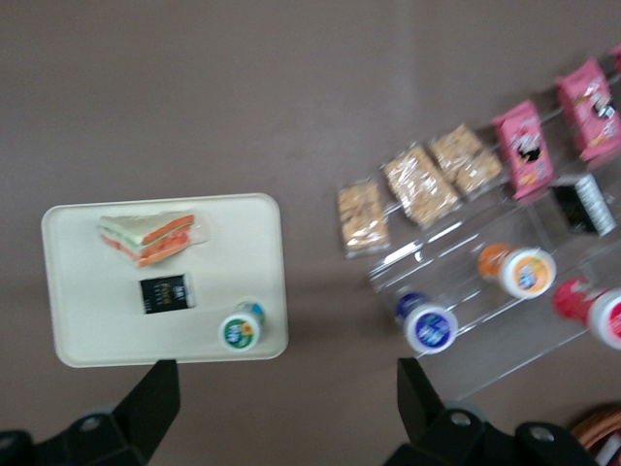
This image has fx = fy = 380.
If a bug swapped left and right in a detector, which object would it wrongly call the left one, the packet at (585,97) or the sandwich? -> the packet
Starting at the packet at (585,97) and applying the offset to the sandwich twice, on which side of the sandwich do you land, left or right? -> left
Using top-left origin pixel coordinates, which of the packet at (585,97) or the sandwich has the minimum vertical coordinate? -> the packet
